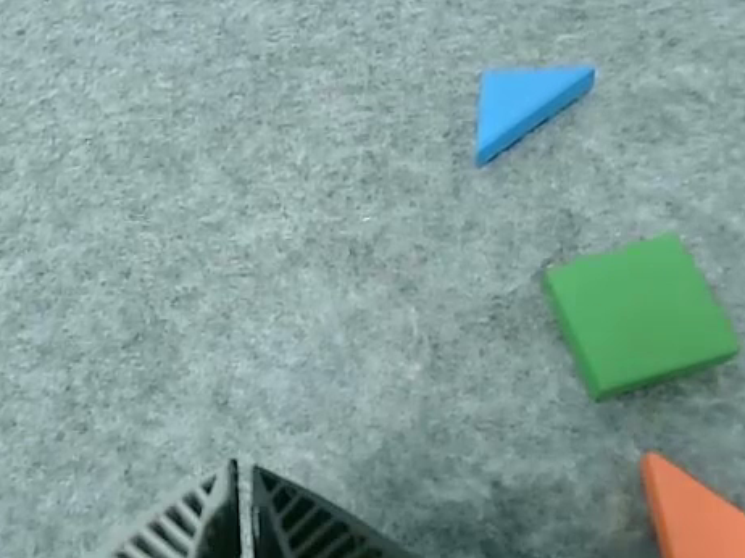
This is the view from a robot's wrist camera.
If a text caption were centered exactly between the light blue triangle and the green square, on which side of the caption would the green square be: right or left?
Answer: right
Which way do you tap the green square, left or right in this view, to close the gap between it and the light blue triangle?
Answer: left
